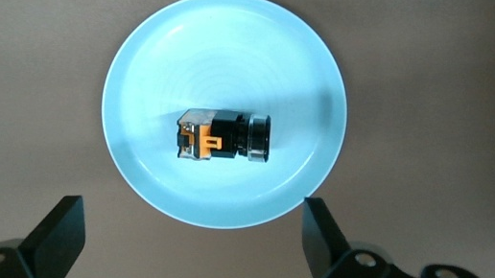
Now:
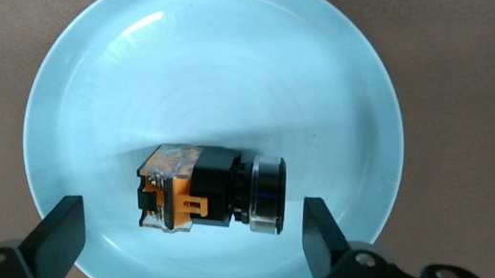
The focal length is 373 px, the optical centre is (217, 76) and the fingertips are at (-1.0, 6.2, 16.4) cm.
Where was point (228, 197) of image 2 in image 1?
[234, 138]
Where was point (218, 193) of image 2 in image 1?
[228, 135]
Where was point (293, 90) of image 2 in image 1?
[276, 73]
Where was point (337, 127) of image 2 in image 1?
[305, 96]
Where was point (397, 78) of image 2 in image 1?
[346, 67]
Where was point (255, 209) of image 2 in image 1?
[251, 146]
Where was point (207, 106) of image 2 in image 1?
[220, 83]
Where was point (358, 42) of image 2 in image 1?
[318, 44]
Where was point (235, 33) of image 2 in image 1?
[239, 35]
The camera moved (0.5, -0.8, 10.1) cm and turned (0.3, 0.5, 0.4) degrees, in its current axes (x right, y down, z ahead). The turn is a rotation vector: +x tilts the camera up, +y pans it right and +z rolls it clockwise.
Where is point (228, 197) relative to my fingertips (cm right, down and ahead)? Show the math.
Same point in image 1: (234, 138)
Lens distortion: small
Corrected for the turn = (234, 138) rotated by (-0.3, -0.5, -0.4) degrees = (231, 140)
Disparity in y = 140 − 197 = -57 px
Pixels from centre = 140 − 76 = 64 px
Depth = (focal length × move down − pixels from centre × move ahead) ÷ disparity = (373 × (-0.8) − 64 × 10.1) ÷ (-57) = (-298.4 − 646.4) ÷ (-57) = -944.8 ÷ (-57) = 16.6 cm
Right of the camera = (x − centre x) × depth ÷ focal length = (228 − 217) × 16.6 ÷ 373 = 0.5 cm
Down from the camera = (y − centre y) × depth ÷ focal length = (197 − 76) × 16.6 ÷ 373 = 5.4 cm
From the fingertips = (right, down, depth) − fingertips = (0.5, 5.4, 16.6) − (-1.0, 6.2, 16.4) = (1.5, -0.8, 0.2) cm
Between the fingers? yes
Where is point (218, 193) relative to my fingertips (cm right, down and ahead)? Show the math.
Same point in image 1: (228, 135)
Lens distortion: small
Corrected for the turn = (228, 135) rotated by (-0.3, -0.5, -0.4) degrees = (225, 137)
Disparity in y = 137 − 193 = -56 px
Pixels from centre = 137 − 76 = 61 px
Depth = (focal length × move down − pixels from centre × move ahead) ÷ disparity = (373 × (-0.8) − 61 × 10.1) ÷ (-56) = (-298.4 − 616.1) ÷ (-56) = -914.5 ÷ (-56) = 16.3 cm
Right of the camera = (x − centre x) × depth ÷ focal length = (218 − 217) × 16.3 ÷ 373 = 0.0 cm
Down from the camera = (y − centre y) × depth ÷ focal length = (193 − 76) × 16.3 ÷ 373 = 5.1 cm
From the fingertips = (right, down, depth) − fingertips = (0.0, 5.1, 16.3) − (-1.0, 6.2, 16.4) = (1.0, -1.1, -0.1) cm
Between the fingers? maybe
